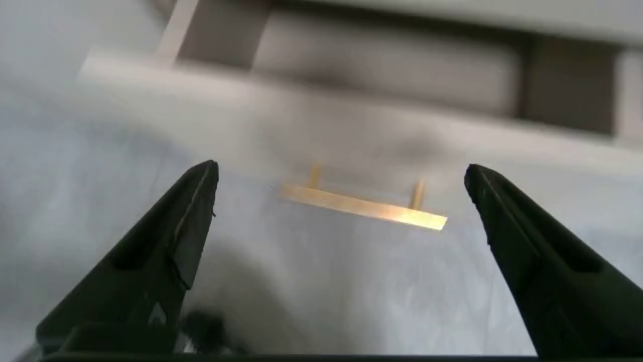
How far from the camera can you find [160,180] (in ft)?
2.58

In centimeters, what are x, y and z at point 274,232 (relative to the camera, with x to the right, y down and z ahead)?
(-9.8, 11.6, 72.8)

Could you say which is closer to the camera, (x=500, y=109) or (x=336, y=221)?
(x=500, y=109)

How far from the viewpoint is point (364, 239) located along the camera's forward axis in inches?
27.57

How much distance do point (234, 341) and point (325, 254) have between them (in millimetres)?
263

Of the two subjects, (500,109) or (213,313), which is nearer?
(500,109)

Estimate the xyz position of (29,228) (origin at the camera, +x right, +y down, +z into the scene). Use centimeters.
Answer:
(-70.1, 11.8, 79.4)

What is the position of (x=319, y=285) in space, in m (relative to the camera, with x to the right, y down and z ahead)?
(0.002, 0.221, 0.693)

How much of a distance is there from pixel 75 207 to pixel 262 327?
0.54 m

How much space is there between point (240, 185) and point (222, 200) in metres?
0.05

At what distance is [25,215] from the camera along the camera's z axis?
80.7cm

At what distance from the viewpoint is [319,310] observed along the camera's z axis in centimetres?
68.5

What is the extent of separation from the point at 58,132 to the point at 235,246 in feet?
1.85

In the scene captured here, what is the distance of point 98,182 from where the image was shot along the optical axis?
805 millimetres

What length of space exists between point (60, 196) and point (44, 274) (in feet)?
0.60

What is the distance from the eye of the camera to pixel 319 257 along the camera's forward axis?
704 mm

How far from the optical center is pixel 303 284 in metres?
0.70

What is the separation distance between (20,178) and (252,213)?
0.62m

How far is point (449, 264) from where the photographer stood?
67.2 cm

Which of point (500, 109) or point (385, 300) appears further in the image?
point (385, 300)

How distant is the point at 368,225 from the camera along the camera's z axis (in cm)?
70.4
